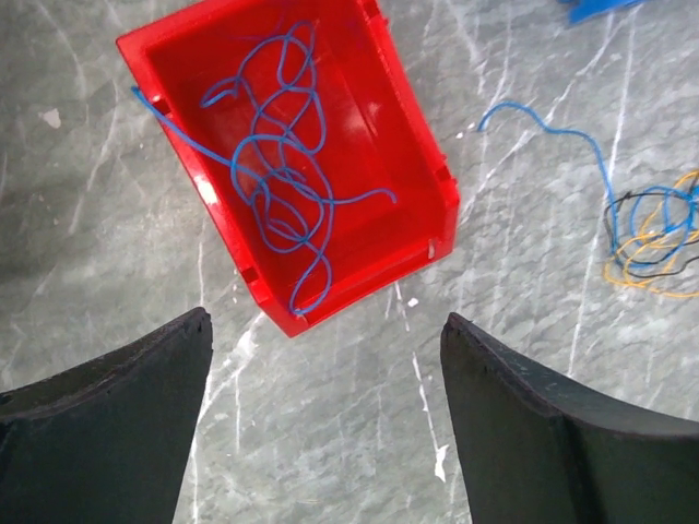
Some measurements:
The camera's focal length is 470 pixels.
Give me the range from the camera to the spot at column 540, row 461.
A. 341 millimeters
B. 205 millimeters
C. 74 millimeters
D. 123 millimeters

C

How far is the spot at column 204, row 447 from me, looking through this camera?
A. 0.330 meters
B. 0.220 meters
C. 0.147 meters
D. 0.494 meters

A

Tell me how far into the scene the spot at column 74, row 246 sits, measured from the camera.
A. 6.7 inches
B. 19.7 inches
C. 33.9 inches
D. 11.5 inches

D

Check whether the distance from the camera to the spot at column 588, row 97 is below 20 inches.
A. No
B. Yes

B

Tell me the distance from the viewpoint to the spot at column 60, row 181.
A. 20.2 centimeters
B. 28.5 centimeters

B

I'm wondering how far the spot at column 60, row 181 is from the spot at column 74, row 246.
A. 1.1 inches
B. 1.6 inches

B

